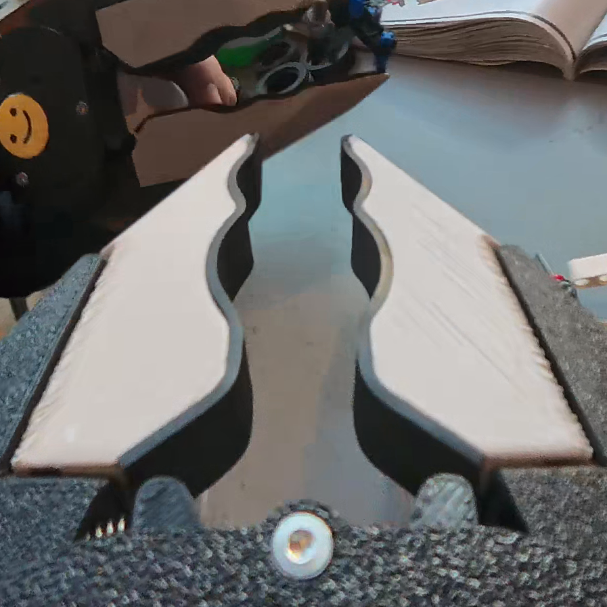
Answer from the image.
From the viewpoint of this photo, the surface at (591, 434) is seventy-one millimetres away.
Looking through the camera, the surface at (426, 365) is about seventy-eight millimetres away.
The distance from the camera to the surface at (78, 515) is sixty-three millimetres.
